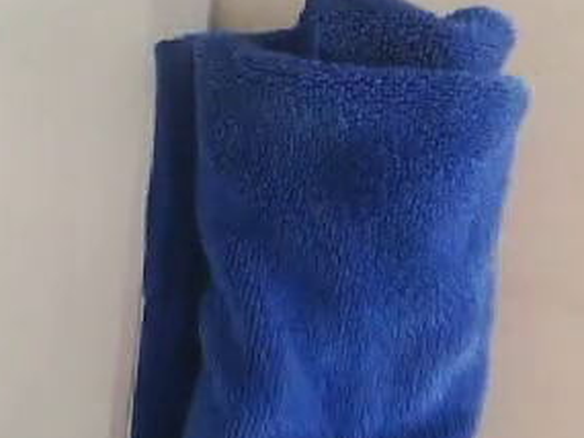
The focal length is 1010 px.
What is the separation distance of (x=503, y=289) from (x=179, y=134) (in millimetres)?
85

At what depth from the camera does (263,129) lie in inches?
8.04

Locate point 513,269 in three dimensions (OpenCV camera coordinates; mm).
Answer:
(53, 12, 240)

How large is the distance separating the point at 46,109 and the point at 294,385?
93 mm

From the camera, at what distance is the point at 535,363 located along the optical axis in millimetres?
240

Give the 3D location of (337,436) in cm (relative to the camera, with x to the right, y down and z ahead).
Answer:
(0.9, 4.6, 21.0)

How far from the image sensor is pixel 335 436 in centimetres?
21.0

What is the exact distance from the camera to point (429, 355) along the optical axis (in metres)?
0.213

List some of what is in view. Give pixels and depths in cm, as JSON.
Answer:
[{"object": "cloth", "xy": [337, 336], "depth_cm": 20.8}]

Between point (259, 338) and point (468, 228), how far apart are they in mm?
49

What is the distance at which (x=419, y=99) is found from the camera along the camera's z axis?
0.200 metres

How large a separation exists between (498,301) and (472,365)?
0.077ft

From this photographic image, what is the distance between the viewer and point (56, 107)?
0.808 ft

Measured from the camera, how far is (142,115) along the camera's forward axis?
0.799 ft

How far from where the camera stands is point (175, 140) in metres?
0.220
